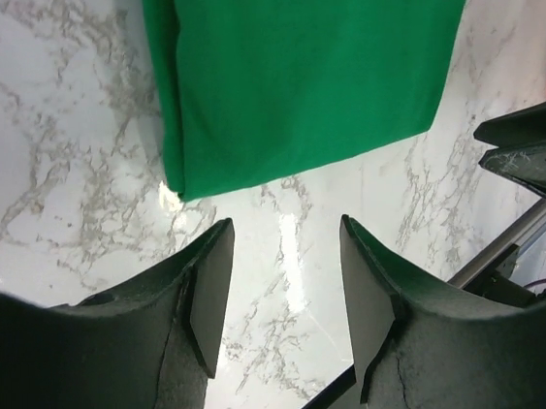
Sideways distance, fingertips to the green cloth at <305, 60>?
Answer: Right by 1.0 centimeters
How much approach distance remains between the fingertips and the green cloth at <305, 60>?
Answer: ~8.6 centimeters
